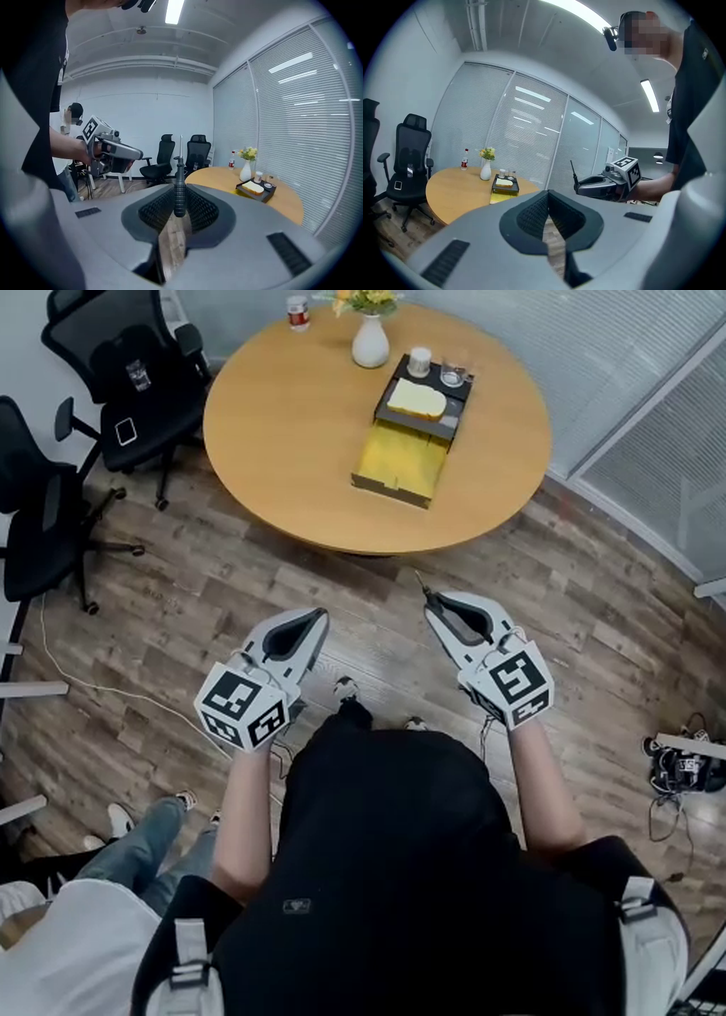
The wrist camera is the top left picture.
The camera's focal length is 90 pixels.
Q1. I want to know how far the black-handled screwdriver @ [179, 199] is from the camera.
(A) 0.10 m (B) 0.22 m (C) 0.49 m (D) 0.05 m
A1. A

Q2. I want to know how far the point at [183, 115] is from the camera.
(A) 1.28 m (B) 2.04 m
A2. B

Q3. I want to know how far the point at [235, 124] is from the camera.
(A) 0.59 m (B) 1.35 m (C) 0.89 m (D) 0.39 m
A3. B

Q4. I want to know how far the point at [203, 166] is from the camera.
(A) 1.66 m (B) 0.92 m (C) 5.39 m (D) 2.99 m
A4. A

